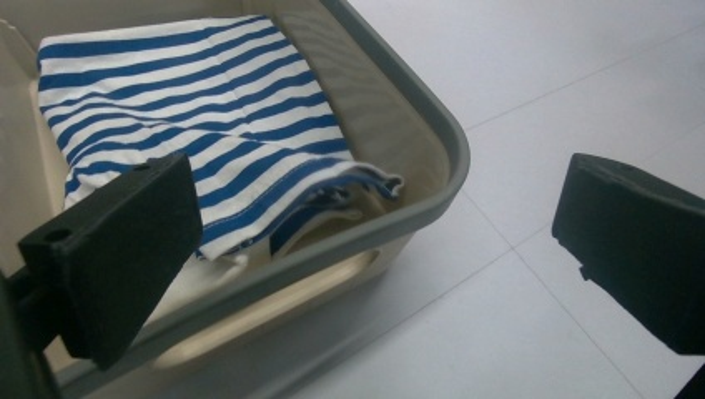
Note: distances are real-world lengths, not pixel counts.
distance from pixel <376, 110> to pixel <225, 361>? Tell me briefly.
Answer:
Straight line: 15 cm.
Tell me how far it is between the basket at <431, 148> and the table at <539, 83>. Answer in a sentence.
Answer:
They're about 22 cm apart.
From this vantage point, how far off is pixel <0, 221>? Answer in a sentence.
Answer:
The depth is 15 cm.
